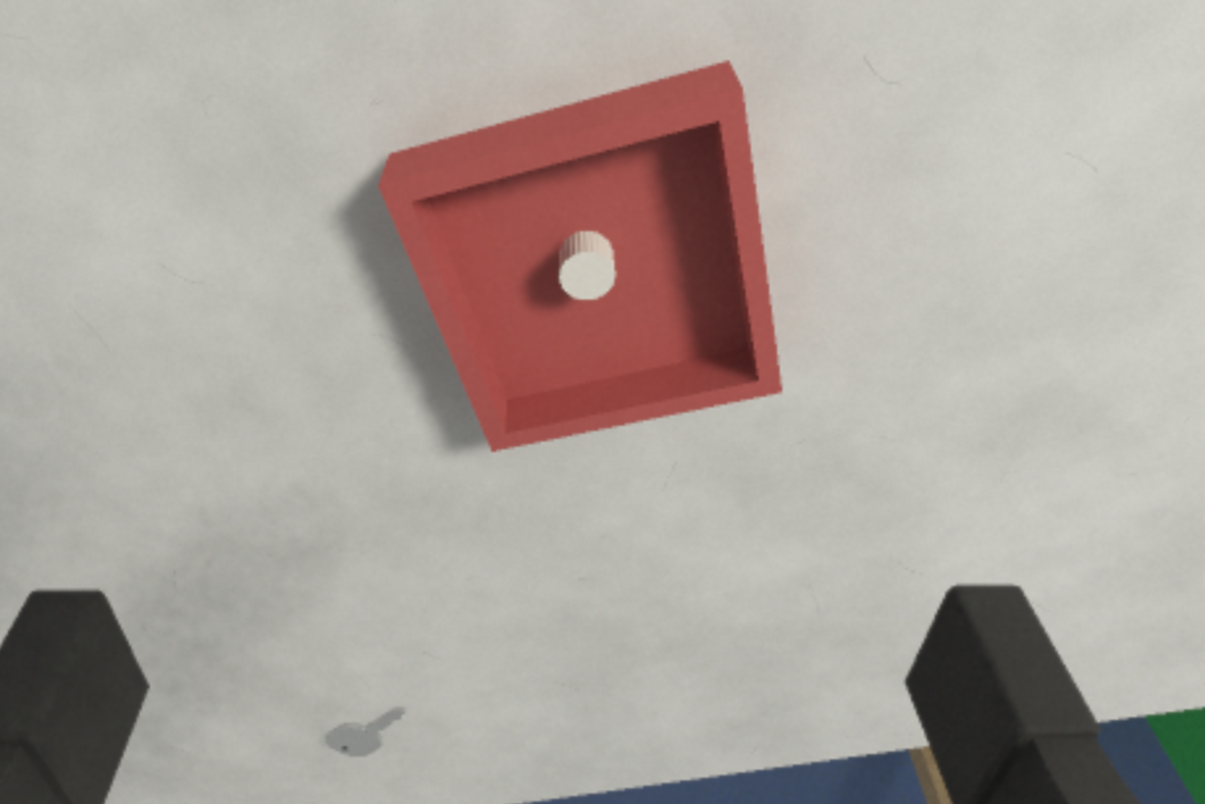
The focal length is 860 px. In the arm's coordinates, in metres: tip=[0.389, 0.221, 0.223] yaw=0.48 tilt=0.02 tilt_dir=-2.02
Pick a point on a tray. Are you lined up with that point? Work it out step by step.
Tray: at (655, 240)
Going straight down, the gripper lands at: (535, 145)
Gap right in the image ≈ 0.036 m
Gap up in the image ≈ -0.037 m
Image right, in the arm's axes = (cos(yaw), sin(yaw)) = (cos(0.48), sin(0.48)) = (0.887, 0.462)
Image up, in the arm's axes = (-sin(yaw), cos(yaw)) = (-0.462, 0.887)
Move = gap right × image right + gap up × image up = 0.036 × (0.887, 0.462) + (-0.037) × (-0.462, 0.887) = (0.049, -0.016) m
Target = tip + move = (0.389, 0.221) + (0.049, -0.016) = (0.438, 0.205) m
Distance to move = √(0.049² + (-0.016)²) = 0.052 m
Lined up (within 0.02 m)? 0.052 ≥ 0.02, so no
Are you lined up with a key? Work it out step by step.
Key: at (360, 737)
Going straight down, the gripper lands at: (535, 145)
Gap right in the image ≈ -0.087 m
Gap up in the image ≈ -0.322 m
Image right, in the arm's axes = (cos(yaw), sin(yaw)) = (cos(0.48), sin(0.48)) = (0.887, 0.462)
Image up, in the arm's axes = (-sin(yaw), cos(yaw)) = (-0.462, 0.887)
Move = gap right × image right + gap up × image up = -0.087 × (0.887, 0.462) + (-0.322) × (-0.462, 0.887) = (0.072, -0.326) m
Target = tip + move = (0.389, 0.221) + (0.072, -0.326) = (0.461, -0.105) m
Distance to move = √(0.072² + (-0.326)²) = 0.334 m
Lined up (within 0.02 m)? 0.334 ≥ 0.02, so no
